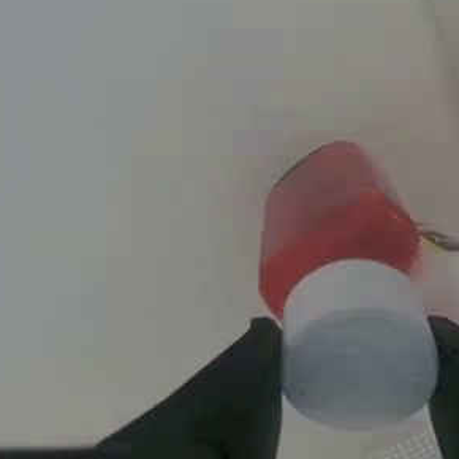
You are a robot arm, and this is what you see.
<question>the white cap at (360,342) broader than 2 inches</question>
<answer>no</answer>
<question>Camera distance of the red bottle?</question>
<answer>Close to 5.0 inches.</answer>
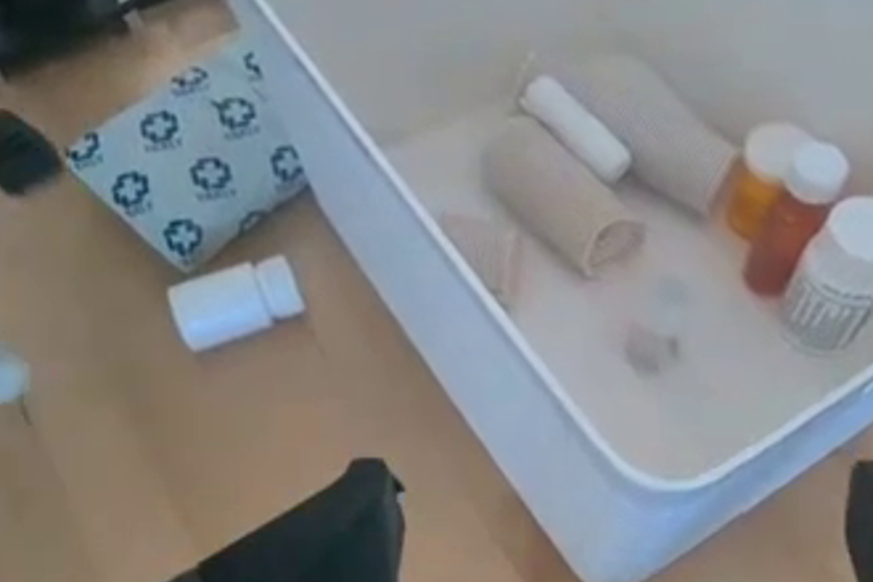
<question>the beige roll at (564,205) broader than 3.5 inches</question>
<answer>no</answer>
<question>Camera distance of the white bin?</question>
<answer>Close to 18.3 inches.</answer>
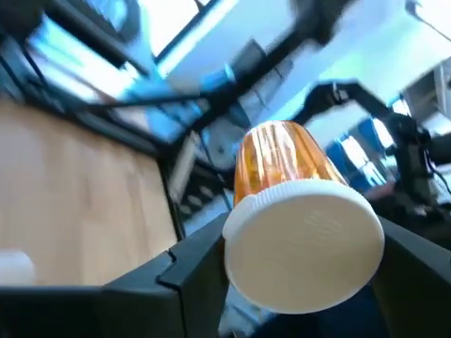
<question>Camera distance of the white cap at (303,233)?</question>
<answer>Close to 3.2 inches.</answer>
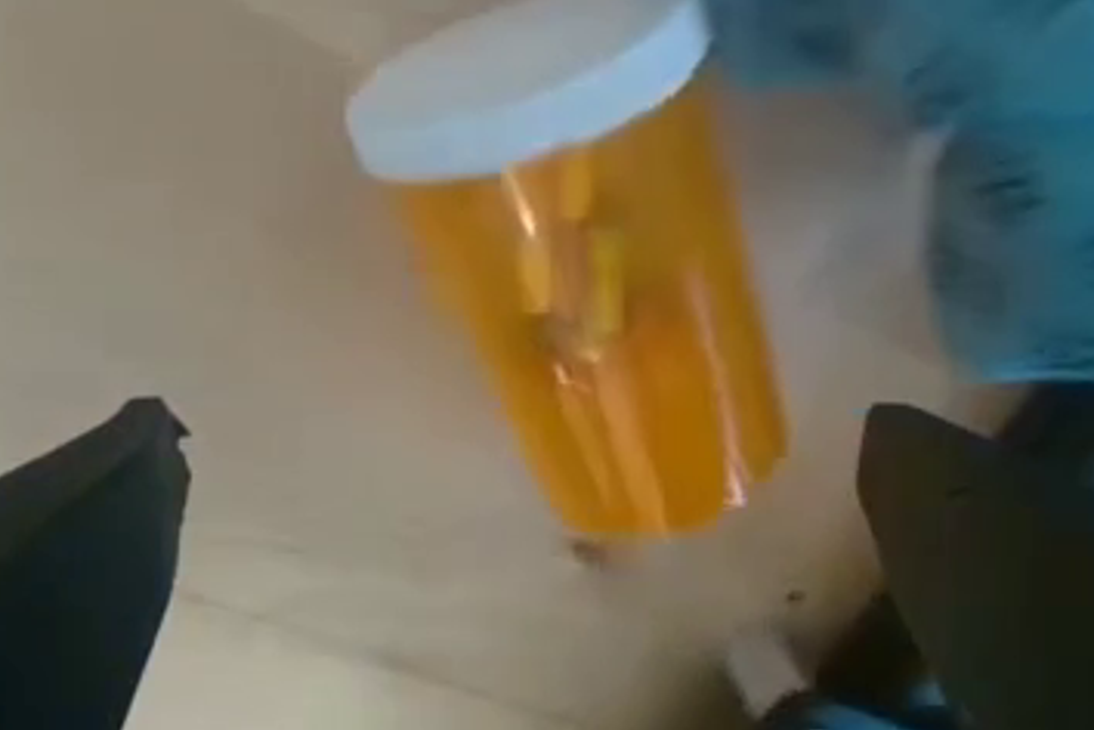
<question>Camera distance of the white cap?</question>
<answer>Close to 5.4 inches.</answer>
